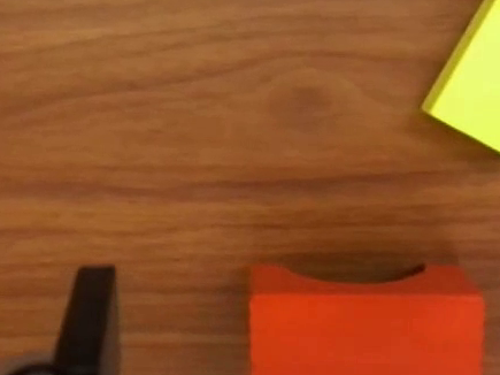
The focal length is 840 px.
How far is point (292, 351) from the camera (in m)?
0.224
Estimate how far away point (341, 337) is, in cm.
22.1
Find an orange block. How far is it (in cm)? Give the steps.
Location: (364, 343)
Edges: (248, 332), (485, 334)
Apparent span = sqrt((485 - 248)^2 + (334 - 332)^2) = 237 px
True span: about 6.1 cm
Distance from the camera = focal length * true span / apparent span = 840 * 6.1 / 237 = 21.6 cm
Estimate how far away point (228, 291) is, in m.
0.258
